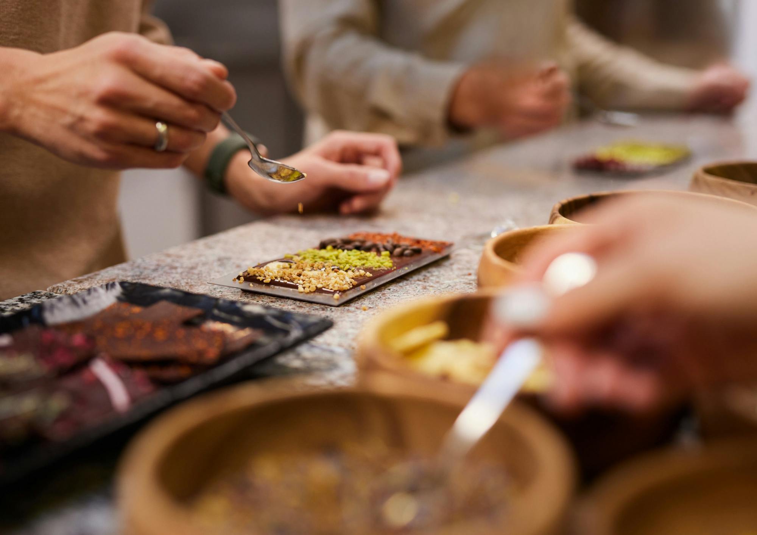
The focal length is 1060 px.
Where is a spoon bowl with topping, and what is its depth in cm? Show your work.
Pixel: (265, 162)
Endpoints: (222, 115), (293, 183)
Size in pixels = sqrt((293 - 222)^2 + (183 - 115)^2) = 98 px
Actual size ≈ 7.2 cm
Depth = focal length * actual size / size in pixels = 1060 * 7.2 / 98 = 77.9 cm
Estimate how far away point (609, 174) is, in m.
1.110
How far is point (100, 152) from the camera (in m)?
0.643
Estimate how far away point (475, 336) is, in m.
0.511
